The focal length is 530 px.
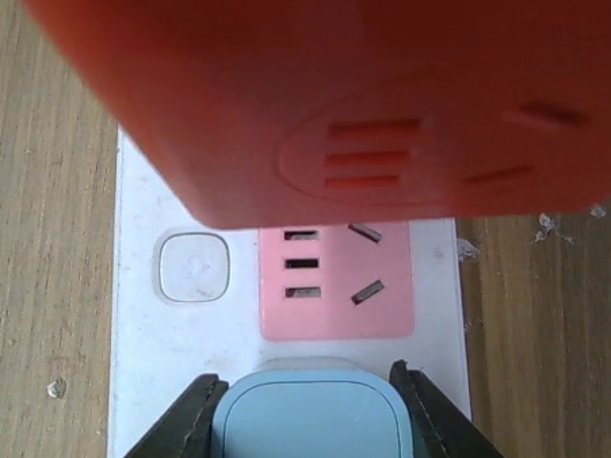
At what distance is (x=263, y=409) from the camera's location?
7.2 cm

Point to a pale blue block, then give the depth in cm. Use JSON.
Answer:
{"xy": [309, 455], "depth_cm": 7.1}

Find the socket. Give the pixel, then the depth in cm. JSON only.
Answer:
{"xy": [160, 354], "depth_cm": 11.6}

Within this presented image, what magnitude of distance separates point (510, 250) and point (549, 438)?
0.169ft

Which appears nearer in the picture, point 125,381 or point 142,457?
point 142,457

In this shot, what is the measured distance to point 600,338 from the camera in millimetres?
147

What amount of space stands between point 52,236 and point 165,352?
2.21 inches

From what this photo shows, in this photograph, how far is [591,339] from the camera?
0.482ft

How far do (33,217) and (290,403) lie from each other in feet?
0.357

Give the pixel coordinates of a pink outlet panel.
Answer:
(333, 279)

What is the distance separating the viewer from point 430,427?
71 millimetres

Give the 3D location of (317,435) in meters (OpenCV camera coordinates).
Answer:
(0.002, 0.028, 0.071)

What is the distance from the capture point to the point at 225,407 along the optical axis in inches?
2.84

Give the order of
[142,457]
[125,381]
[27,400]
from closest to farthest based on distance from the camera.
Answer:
[142,457], [125,381], [27,400]

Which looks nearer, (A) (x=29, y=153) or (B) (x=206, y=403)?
(B) (x=206, y=403)

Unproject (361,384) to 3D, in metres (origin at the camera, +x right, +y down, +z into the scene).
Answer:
(0.008, 0.021, 0.072)

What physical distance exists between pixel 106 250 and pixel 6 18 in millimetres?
78

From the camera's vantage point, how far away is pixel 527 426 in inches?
5.59

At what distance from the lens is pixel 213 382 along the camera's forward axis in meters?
0.085

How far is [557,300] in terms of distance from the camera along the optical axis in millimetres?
148

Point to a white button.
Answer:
[194, 266]
